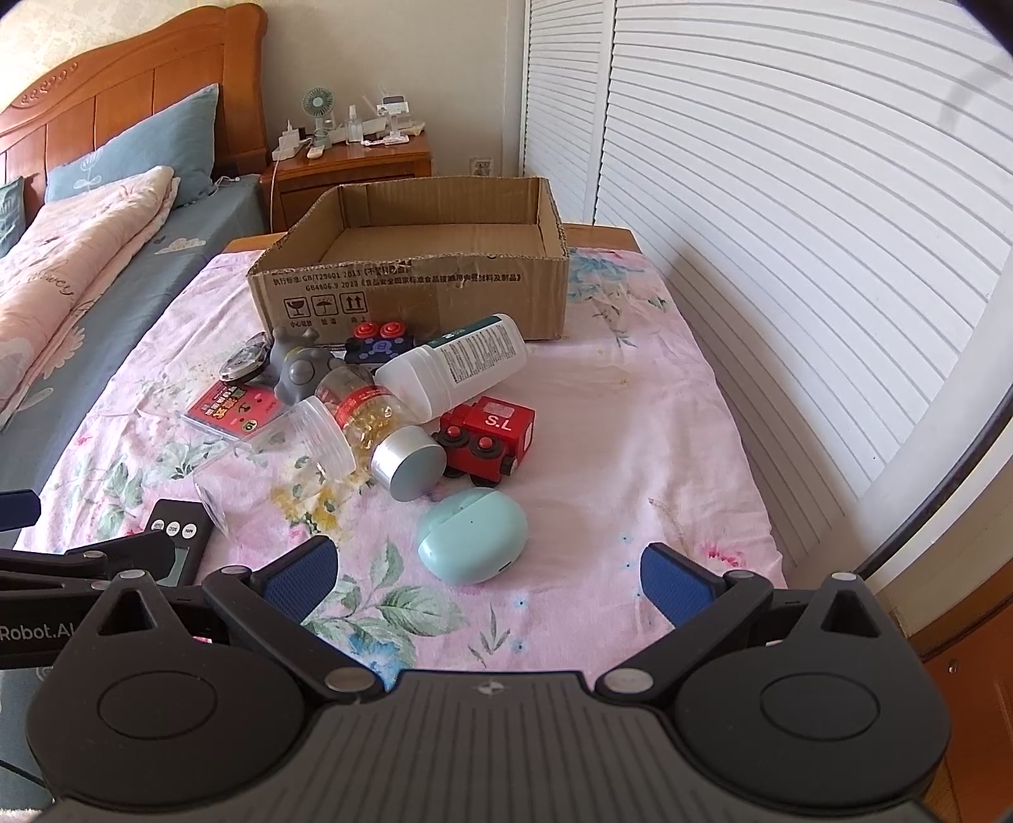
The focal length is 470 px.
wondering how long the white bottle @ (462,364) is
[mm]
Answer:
Around 89 mm.
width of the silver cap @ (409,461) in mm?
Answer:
Around 36 mm.
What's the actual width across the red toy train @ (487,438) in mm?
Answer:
Around 53 mm.
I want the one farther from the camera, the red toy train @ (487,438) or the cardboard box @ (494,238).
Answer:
The cardboard box.
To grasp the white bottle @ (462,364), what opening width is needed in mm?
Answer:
Around 41 mm.
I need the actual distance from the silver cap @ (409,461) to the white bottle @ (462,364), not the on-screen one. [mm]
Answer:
Around 69 mm.
